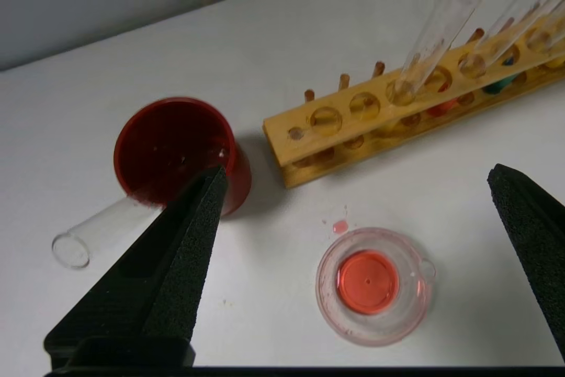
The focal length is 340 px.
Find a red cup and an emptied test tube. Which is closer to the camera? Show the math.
Red cup: pixel (175, 136), depth ≈ 27.3 cm
Emptied test tube: pixel (417, 74), depth ≈ 21.5 cm
Compare the depths: 21.5 < 27.3
Closer: emptied test tube
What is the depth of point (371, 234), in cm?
31.0
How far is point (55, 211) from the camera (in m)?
0.32
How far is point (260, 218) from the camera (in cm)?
31.4
